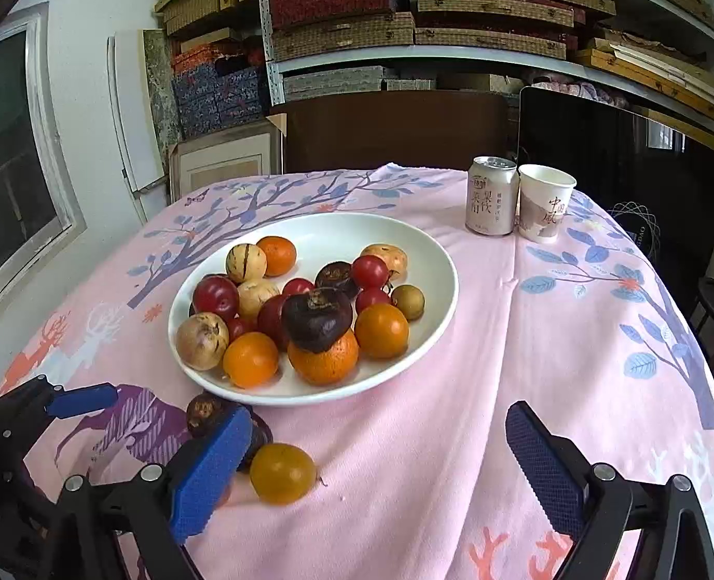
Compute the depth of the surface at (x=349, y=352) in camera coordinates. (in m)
0.199
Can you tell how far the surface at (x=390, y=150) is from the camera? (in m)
1.084
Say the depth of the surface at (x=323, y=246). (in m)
0.358
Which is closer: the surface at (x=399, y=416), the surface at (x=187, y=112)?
surface at (x=399, y=416)
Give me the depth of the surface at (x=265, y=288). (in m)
0.257
